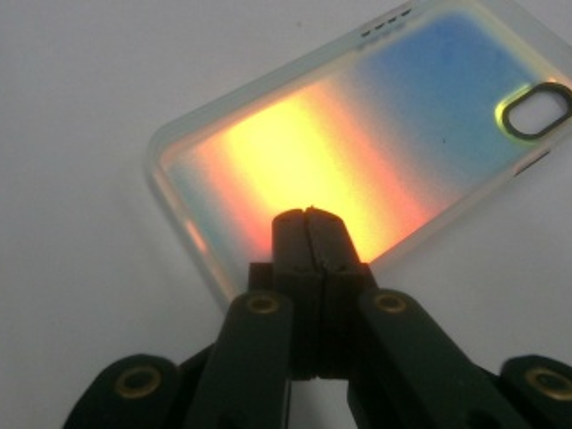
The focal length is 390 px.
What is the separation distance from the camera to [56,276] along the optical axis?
0.114m

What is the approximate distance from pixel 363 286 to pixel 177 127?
0.090 meters

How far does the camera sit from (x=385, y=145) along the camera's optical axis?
0.449ft

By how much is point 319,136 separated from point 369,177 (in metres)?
0.022

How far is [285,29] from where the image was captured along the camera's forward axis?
15.3 centimetres

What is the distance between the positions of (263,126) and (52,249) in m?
0.079

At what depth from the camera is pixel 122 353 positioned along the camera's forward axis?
10.8cm

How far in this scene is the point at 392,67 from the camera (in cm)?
14.9

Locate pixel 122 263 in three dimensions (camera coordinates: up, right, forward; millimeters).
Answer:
(-15, -50, 117)

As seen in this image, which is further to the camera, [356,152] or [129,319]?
[356,152]

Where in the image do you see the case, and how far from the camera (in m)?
(374, 134), 0.138 m

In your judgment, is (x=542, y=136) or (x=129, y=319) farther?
(x=542, y=136)

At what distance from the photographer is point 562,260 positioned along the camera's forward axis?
12.6 cm

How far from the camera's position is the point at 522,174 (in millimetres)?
136

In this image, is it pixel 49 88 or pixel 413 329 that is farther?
pixel 49 88

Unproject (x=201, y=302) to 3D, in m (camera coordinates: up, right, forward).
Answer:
(-0.026, -0.025, 0.114)

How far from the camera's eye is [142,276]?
0.116 metres

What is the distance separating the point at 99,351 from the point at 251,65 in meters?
0.110
